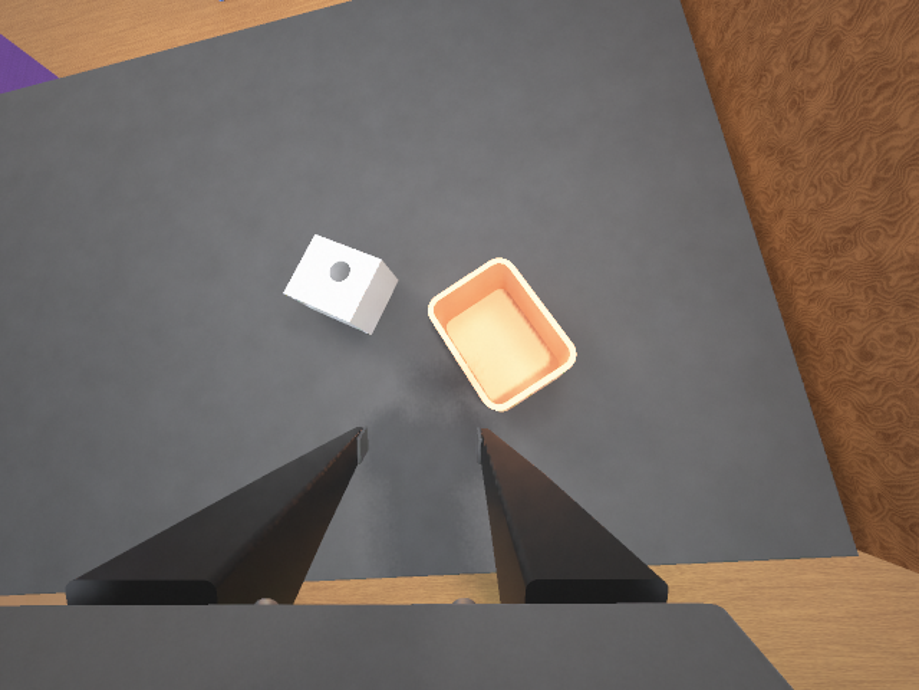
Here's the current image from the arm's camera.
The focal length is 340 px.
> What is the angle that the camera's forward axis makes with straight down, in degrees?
15
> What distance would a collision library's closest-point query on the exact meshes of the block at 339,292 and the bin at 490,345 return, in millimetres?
79
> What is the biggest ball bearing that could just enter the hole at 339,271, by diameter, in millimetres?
25
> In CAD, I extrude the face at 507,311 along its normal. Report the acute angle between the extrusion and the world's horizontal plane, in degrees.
90
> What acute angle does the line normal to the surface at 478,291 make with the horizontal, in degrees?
1
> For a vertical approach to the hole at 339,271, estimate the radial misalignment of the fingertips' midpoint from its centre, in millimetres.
223
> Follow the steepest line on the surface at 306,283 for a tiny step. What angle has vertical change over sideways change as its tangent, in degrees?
0
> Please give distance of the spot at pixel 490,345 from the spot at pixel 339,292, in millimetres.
181
